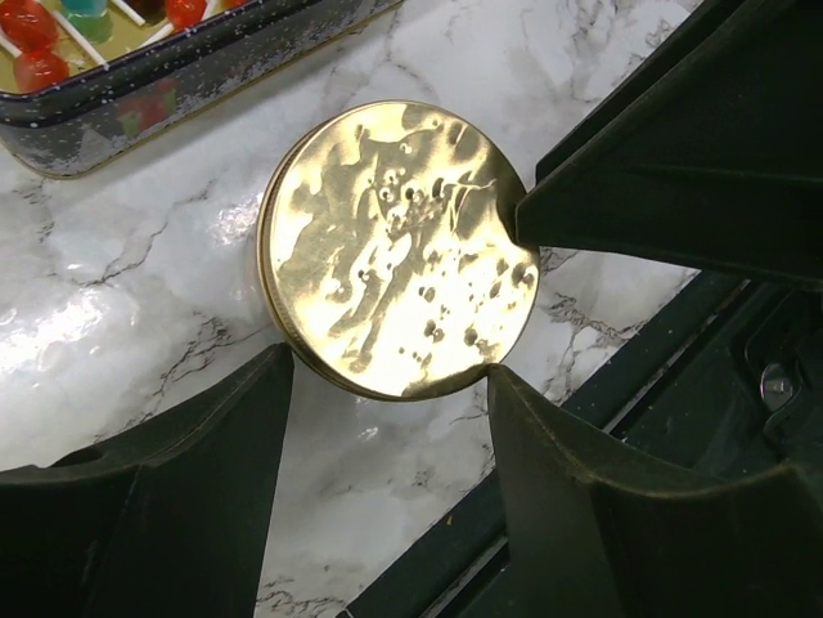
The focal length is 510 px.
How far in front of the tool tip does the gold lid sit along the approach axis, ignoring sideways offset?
roughly 1.2 centimetres
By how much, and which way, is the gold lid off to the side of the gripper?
right 0.2 centimetres
